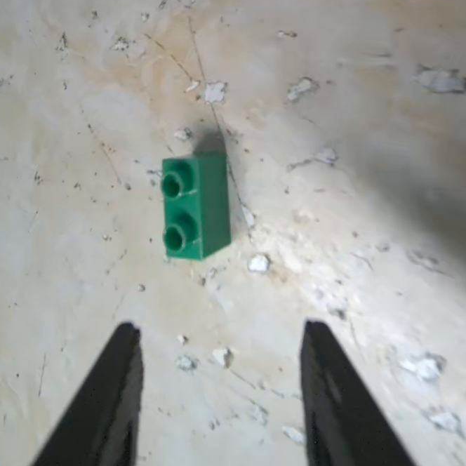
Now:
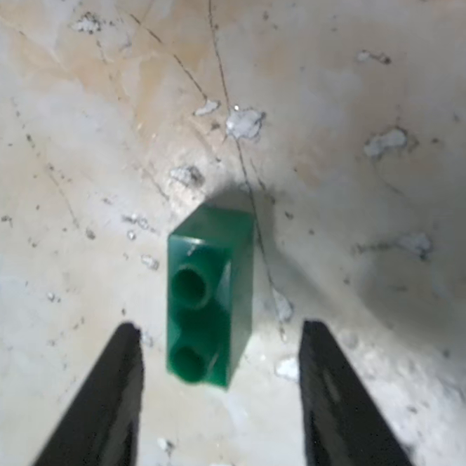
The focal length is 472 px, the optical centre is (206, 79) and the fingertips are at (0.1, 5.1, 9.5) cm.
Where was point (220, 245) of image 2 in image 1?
[190, 159]
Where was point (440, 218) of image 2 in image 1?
[339, 135]
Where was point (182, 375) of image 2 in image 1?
[171, 252]
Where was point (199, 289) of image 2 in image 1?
[176, 187]
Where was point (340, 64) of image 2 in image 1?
[268, 42]
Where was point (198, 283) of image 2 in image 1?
[176, 183]
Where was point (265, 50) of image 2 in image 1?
[223, 42]
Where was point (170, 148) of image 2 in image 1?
[173, 117]
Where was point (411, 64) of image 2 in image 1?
[309, 34]
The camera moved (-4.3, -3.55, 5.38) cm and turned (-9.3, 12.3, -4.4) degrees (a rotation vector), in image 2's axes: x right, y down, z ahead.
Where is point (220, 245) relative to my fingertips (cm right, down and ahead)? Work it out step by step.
Same point in image 1: (190, 159)
Lens distortion: small
With the camera's turn undone = (190, 159) rotated by (9.3, -12.3, 4.4) degrees = (84, 77)
Shift in y = 77 - 245 = -168 px
Pixels from centre = 77 - 79 = -2 px
Depth = (focal length · move down - pixels from centre · move ahead) / shift = (472 · (-3.55) - (-2) · 5.38) / (-168) = (-1675.6 - (-10.76)) / (-168) = -1664.84 / (-168) = 9.9 cm
Right of the camera ≈ 0.3 cm
Down from the camera ≈ 3.3 cm
From the fingertips = (right, down, depth) - fingertips = (0.3, 3.3, 9.9) - (0.1, 5.1, 9.5) = (0.2, -1.8, 0.4) cm
Would closing now pinch that exact spot? maybe
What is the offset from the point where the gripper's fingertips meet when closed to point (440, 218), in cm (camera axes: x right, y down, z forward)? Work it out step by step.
Same point in image 1: (339, 135)
Lens distortion: small
With the camera's turn undone = (339, 135) rotated by (9.3, -12.3, 4.4) degrees = (232, 63)
Shift in x = 232 - 440 = -208 px
Pixels from centre = 232 - 206 = 26 px
Depth = (focal length · move right - pixels from centre · move ahead) / shift = (472 · (-4.3) - 26 · 5.38) / (-208) = (-2029.6 - 139.88) / (-208) = -2169.48 / (-208) = 10.4 cm
Right of the camera ≈ 5.1 cm
Down from the camera ≈ 2.9 cm
From the fingertips = (right, down, depth) - fingertips = (5.1, 2.9, 10.4) - (0.1, 5.1, 9.5) = (5.0, -2.2, 0.9) cm
Would closing now pinch that exact spot? no
